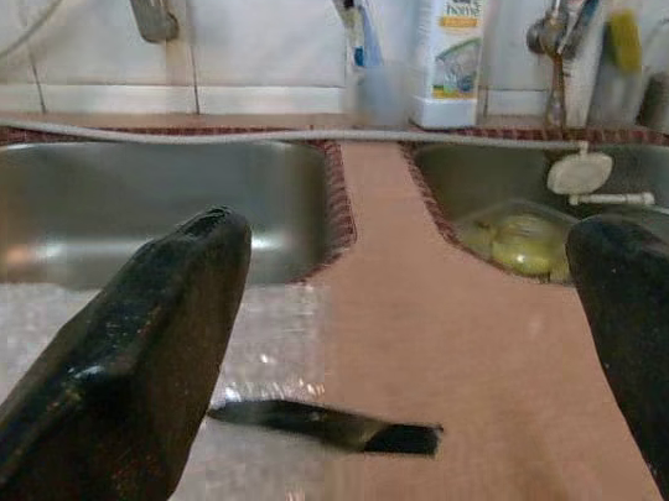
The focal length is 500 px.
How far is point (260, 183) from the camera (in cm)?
59.1
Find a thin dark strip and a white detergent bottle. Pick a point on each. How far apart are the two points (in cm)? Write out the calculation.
Thin dark strip: at (327, 427), depth: about 19.3 cm
White detergent bottle: at (452, 25), depth: about 54.9 cm
Offset in the image plane: about 30.5 cm
Depth offset = 54.9 - 19.3 = 35.6 cm
Total distance = sqrt(offset in the image plane^2 + depth offset^2) = sqrt(30.5^2 + 35.6^2) = 46.9 cm
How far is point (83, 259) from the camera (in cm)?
58.9
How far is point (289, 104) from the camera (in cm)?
64.9
